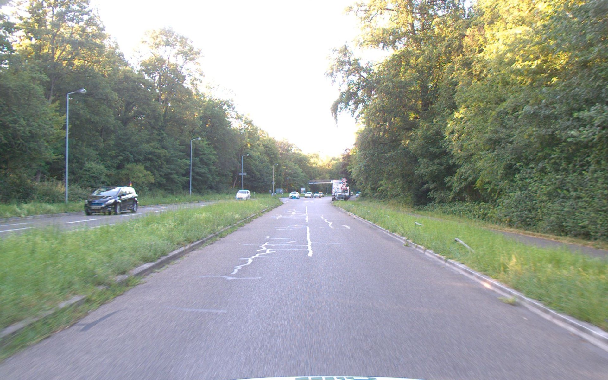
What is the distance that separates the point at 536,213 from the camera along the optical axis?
18.8m

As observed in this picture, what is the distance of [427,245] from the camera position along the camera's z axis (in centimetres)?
1354

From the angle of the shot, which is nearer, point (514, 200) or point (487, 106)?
point (514, 200)

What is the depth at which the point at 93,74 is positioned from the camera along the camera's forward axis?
4570cm

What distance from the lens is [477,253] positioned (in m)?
9.91

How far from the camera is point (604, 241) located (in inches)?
560

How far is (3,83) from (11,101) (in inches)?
62.7

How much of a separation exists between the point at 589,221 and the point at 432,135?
2114cm

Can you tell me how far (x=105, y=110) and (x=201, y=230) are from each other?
43.6m

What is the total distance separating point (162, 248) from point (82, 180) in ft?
128

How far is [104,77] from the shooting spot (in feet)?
170

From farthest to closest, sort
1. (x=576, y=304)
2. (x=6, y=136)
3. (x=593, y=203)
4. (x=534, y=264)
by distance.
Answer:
(x=6, y=136) → (x=593, y=203) → (x=534, y=264) → (x=576, y=304)

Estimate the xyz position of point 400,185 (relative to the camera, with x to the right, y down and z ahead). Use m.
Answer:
(8.75, -0.17, 49.15)

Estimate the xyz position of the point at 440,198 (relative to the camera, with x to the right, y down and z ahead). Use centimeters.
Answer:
(1038, 89, 4017)

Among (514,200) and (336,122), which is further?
(336,122)

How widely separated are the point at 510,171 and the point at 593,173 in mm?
5401

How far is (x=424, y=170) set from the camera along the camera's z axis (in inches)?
1426

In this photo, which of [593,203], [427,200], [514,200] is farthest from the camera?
[427,200]

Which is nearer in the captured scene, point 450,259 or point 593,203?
point 450,259

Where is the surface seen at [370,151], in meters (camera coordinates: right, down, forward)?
(4.98, -2.70, 41.33)

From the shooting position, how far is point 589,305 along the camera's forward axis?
6000 millimetres

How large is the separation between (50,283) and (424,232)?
1027 centimetres

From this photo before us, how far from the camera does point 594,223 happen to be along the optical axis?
14.8 meters
